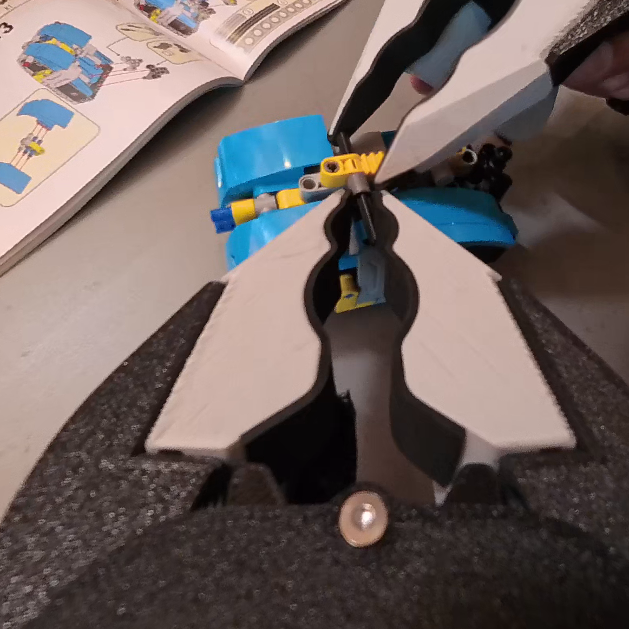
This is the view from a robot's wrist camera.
<question>What depth would a depth sensor at the camera report for the surface at (x=188, y=61)?
(A) 368mm
(B) 221mm
(C) 133mm
(D) 613mm</question>
<answer>B</answer>
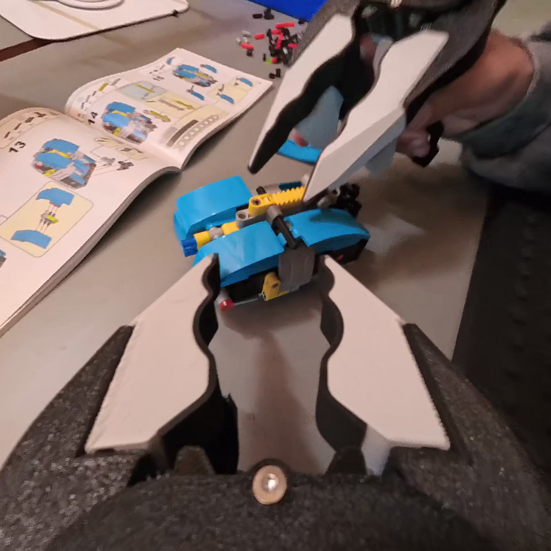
<question>What depth would a depth sensor at the camera report for the surface at (x=339, y=82)?
(A) 89mm
(B) 428mm
(C) 196mm
(D) 936mm</question>
<answer>C</answer>
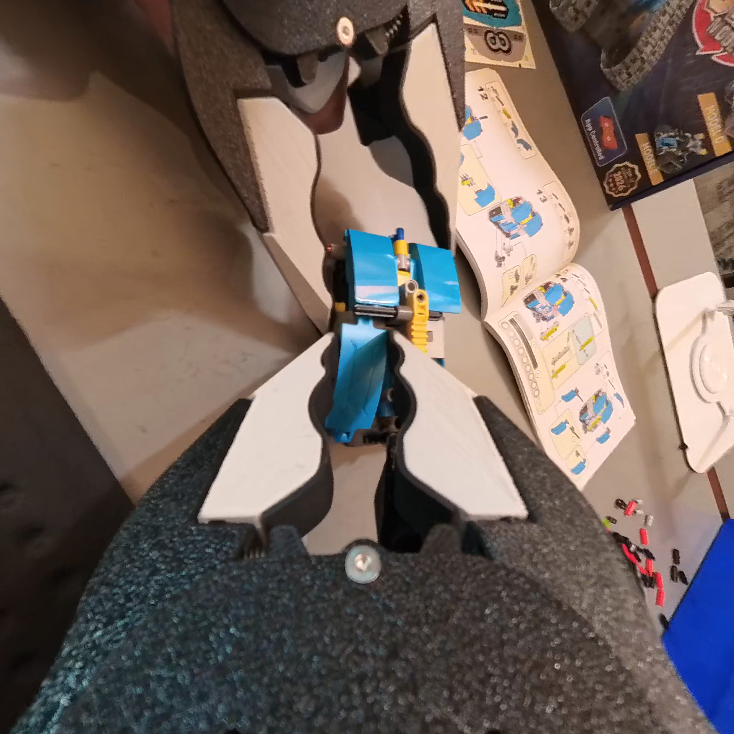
<question>What depth would a depth sensor at the camera report for the surface at (x=684, y=271)?
(A) 205mm
(B) 721mm
(C) 384mm</question>
<answer>C</answer>
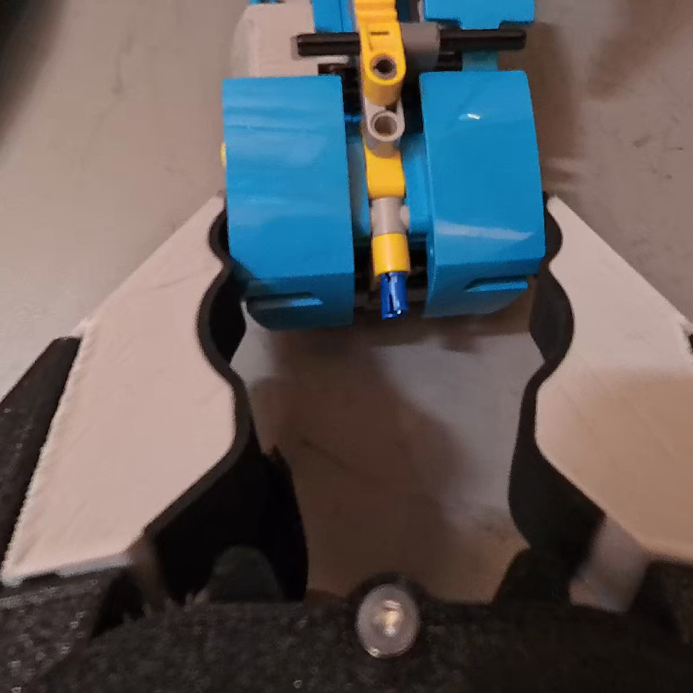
<question>What depth would a depth sensor at the camera report for the surface at (x=445, y=186)?
(A) 745mm
(B) 395mm
(C) 209mm
(D) 111mm</question>
<answer>D</answer>
